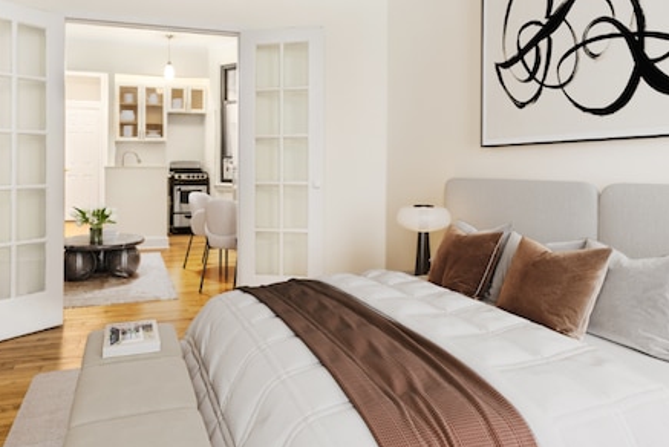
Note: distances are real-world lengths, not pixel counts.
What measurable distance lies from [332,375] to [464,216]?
212 cm

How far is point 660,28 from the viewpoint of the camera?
2210 millimetres

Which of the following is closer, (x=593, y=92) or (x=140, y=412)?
(x=140, y=412)

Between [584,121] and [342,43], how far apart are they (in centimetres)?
235

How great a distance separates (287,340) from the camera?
1.67 m

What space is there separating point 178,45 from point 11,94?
503 cm

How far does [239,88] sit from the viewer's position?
4115 millimetres

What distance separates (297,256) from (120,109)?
5020 mm

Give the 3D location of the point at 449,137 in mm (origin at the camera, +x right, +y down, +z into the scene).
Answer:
(785, -603, 3594)

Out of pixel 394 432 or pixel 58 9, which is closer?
pixel 394 432

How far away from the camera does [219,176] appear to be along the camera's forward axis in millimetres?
7757

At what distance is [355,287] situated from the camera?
2.30m

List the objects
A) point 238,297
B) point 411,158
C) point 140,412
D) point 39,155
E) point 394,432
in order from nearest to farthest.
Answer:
point 394,432 < point 140,412 < point 238,297 < point 39,155 < point 411,158

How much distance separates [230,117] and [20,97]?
4.40 m

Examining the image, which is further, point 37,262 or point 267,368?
point 37,262

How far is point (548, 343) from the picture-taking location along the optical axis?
5.35 feet

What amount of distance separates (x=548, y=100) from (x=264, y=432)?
2295 mm

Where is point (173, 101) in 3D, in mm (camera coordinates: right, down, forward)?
(-2617, -1974, 7900)

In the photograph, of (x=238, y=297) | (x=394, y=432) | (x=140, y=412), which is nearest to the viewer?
(x=394, y=432)

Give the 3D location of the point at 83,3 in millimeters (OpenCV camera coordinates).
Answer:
(-1850, -1618, 3509)

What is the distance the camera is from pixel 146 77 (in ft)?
25.3

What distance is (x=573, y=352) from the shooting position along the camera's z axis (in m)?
1.60

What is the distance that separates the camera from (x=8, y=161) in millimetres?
3162
